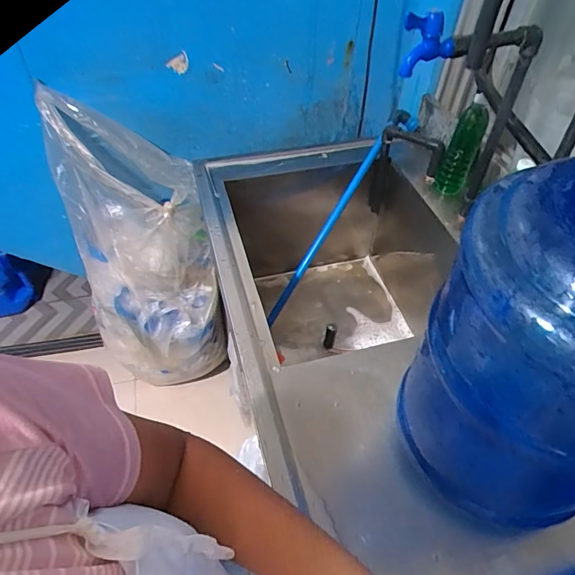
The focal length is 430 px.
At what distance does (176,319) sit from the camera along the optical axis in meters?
1.28

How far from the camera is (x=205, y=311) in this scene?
1339mm

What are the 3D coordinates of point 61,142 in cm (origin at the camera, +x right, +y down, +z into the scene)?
(-57.4, -36.7, 110.7)

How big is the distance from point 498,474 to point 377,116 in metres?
1.17

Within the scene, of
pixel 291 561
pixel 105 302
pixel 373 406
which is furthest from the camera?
pixel 105 302

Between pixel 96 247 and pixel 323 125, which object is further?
pixel 323 125

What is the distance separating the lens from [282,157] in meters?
1.10

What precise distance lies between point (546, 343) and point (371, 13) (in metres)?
1.00

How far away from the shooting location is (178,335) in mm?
1306

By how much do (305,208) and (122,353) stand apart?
78.9 centimetres

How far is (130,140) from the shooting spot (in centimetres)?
116.5

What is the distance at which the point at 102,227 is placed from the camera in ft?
3.85

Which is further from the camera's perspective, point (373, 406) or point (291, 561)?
point (373, 406)

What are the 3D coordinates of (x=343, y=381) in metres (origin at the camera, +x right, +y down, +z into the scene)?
(0.086, 0.146, 0.663)

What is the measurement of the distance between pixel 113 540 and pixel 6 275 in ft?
6.45

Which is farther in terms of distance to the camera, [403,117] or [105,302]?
[105,302]

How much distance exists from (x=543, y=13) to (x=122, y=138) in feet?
3.36

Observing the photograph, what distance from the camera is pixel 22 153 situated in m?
1.20

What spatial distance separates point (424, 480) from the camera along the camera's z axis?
55.9 centimetres

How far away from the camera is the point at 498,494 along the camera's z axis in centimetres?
45.0

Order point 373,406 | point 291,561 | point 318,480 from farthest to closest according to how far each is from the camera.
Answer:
point 373,406 > point 318,480 > point 291,561

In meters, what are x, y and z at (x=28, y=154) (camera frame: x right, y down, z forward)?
(-0.713, -0.367, 1.199)

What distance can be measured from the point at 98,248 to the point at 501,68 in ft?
3.71
